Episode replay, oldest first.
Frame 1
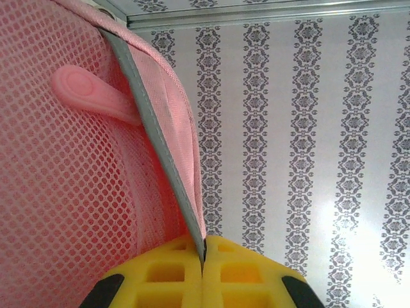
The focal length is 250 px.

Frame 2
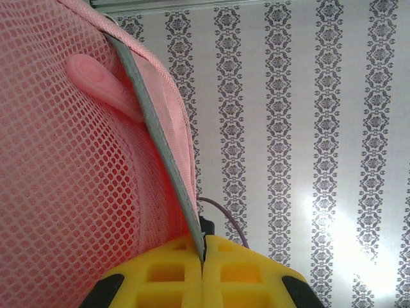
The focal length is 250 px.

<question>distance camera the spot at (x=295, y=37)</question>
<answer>Estimated at 673 millimetres.</answer>
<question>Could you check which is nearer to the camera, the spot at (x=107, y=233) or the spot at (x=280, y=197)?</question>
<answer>Should be the spot at (x=107, y=233).</answer>
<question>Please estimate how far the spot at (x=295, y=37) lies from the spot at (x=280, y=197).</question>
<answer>That's roughly 456 millimetres.</answer>
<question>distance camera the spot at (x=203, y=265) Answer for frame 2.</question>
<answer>It's roughly 70 millimetres from the lens.</answer>
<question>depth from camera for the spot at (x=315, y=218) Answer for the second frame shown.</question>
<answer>Estimated at 774 millimetres.</answer>
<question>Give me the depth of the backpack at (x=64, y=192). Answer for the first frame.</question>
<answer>77 millimetres.</answer>
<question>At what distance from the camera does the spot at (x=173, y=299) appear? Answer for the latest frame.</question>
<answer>About 60 millimetres.</answer>
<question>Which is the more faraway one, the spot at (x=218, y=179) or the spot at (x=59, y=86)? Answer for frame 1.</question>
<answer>Farther: the spot at (x=218, y=179)</answer>
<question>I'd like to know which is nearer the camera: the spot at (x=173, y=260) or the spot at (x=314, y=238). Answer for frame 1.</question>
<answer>Looks like the spot at (x=173, y=260).</answer>
